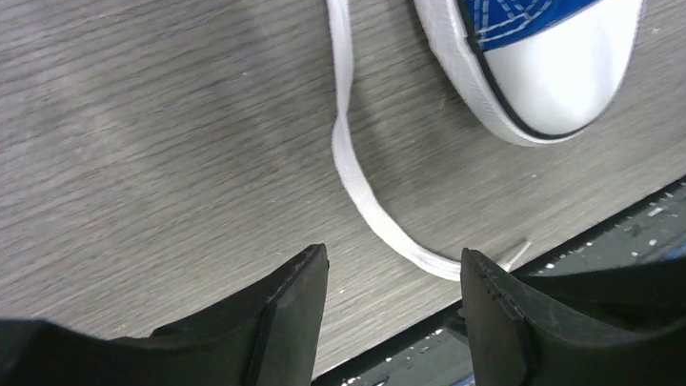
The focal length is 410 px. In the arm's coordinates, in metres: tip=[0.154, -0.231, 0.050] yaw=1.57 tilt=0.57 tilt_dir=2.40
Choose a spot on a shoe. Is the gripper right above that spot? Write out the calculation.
Shoe: pixel (532, 32)
Spot straight below the gripper: (356, 208)
Offset right in the picture: about 0.046 m
Offset up in the picture: about 0.074 m
Picture right, in the arm's axes = (cos(yaw), sin(yaw)) = (cos(1.57), sin(1.57)) = (0.001, 1.000)
Picture up, in the arm's axes = (-sin(yaw), cos(yaw)) = (-1.000, 0.001)
Move = offset right * picture right + offset up * picture up = 0.046 * (0.001, 1.000) + 0.074 * (-1.000, 0.001) = (-0.074, 0.046) m
Target = tip + move = (0.154, -0.231) + (-0.074, 0.046) = (0.080, -0.185) m
Length of the move = sqrt((-0.074)^2 + 0.046^2) = 0.087 m
Lined up (within 0.02 m)? 0.087 >= 0.02, so no
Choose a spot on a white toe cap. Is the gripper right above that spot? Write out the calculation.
White toe cap: pixel (557, 71)
Spot straight below the gripper: (356, 208)
Offset right in the picture: about 0.061 m
Offset up in the picture: about 0.061 m
Picture right, in the arm's axes = (cos(yaw), sin(yaw)) = (cos(1.57), sin(1.57)) = (0.001, 1.000)
Picture up, in the arm's axes = (-sin(yaw), cos(yaw)) = (-1.000, 0.001)
Move = offset right * picture right + offset up * picture up = 0.061 * (0.001, 1.000) + 0.061 * (-1.000, 0.001) = (-0.061, 0.061) m
Target = tip + move = (0.154, -0.231) + (-0.061, 0.061) = (0.093, -0.170) m
Length of the move = sqrt((-0.061)^2 + 0.061^2) = 0.086 m
Lined up (within 0.02 m)? 0.086 >= 0.02, so no
